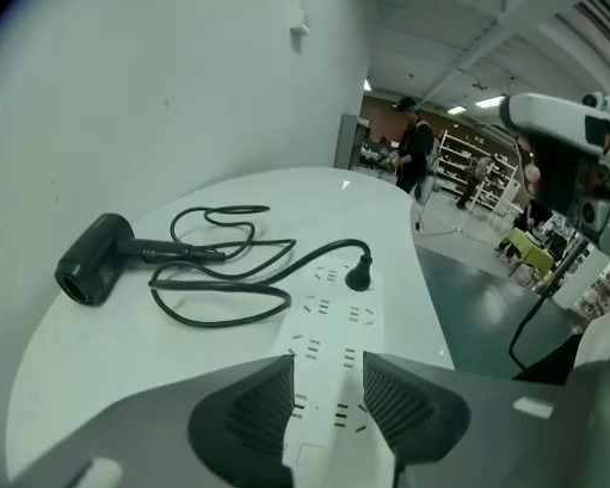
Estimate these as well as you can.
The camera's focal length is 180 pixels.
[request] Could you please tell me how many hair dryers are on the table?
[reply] There is one hair dryer on the table.
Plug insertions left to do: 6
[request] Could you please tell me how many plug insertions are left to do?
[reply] 6 plug insertions
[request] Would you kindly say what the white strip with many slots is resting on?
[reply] The white strip is on the white table.
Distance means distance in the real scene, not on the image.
[request] How far do you reckon point (234, 134) is from point (203, 117)? Round it.
[reply] About 13 cm.
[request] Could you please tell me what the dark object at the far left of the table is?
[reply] A hair dryer
